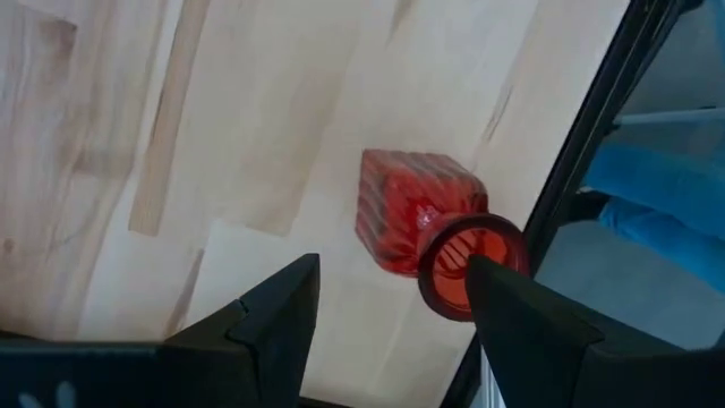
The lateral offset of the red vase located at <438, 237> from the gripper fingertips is 1.3 cm right.
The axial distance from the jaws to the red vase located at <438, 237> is 0.9 cm.
